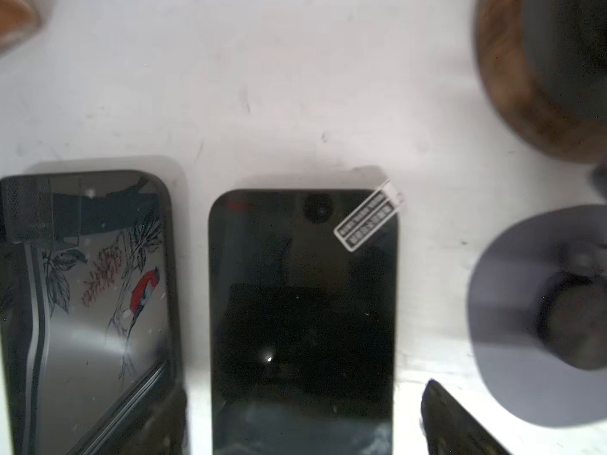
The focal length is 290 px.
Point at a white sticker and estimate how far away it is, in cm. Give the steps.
Location: (378, 207)
Opposite edges: (341, 242), (396, 191)
Apparent span = sqrt((396 - 341)^2 + (242 - 191)^2) = 75 px
Physical span: about 2.7 cm
Distance from the camera = focal length * physical span / apparent span = 290 * 2.7 / 75 = 10.4 cm
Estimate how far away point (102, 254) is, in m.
0.11
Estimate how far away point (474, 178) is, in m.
0.12
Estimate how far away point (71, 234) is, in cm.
11.2
